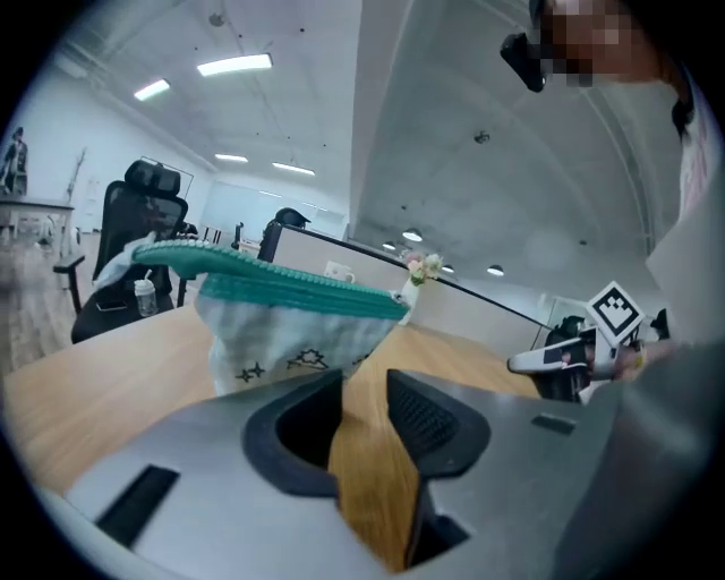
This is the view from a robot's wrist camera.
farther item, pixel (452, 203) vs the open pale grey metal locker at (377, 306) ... open pale grey metal locker not found
deeper object, pixel (232, 207) vs the pouch at (283, 322) ... pixel (232, 207)
